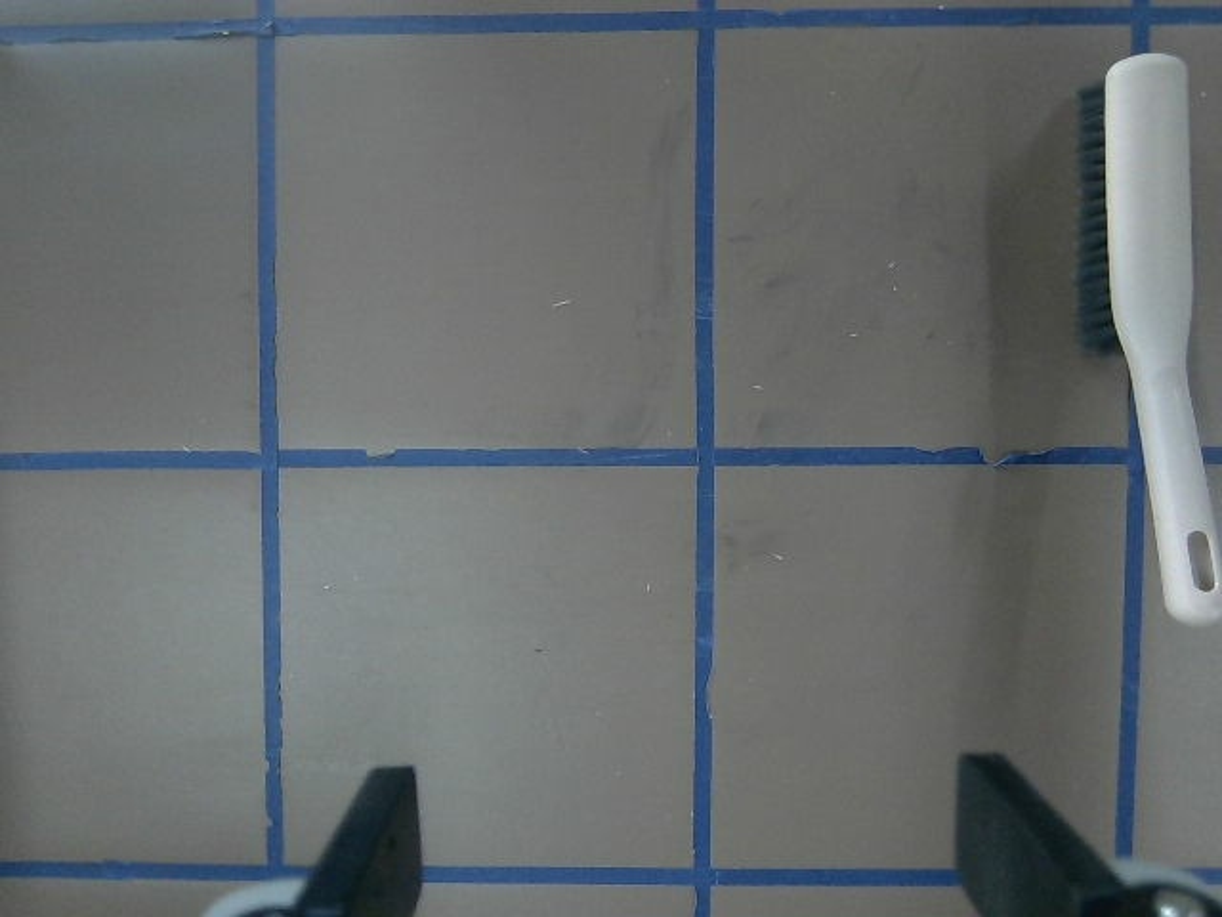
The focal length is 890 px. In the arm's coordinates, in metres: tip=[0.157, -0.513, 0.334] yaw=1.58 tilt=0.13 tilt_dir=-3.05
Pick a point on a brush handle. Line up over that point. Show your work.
Brush handle: pixel (1148, 85)
Going straight down, the gripper lands at: (649, 577)
Gap right in the image ≈ 0.245 m
Gap up in the image ≈ 0.241 m
Image right, in the arm's axes = (cos(yaw), sin(yaw)) = (cos(1.58), sin(1.58)) = (-0.009, 1.000)
Image up, in the arm's axes = (-sin(yaw), cos(yaw)) = (-1.000, -0.009)
Move = gap right × image right + gap up × image up = 0.245 × (-0.009, 1.000) + 0.241 × (-1.000, -0.009) = (-0.243, 0.243) m
New position = tip + move = (0.157, -0.513) + (-0.243, 0.243) = (-0.086, -0.270) m
Distance to move = √((-0.243)² + 0.243²) = 0.344 m
Lined up already (within 0.02 m)? 0.344 ≥ 0.02, so no
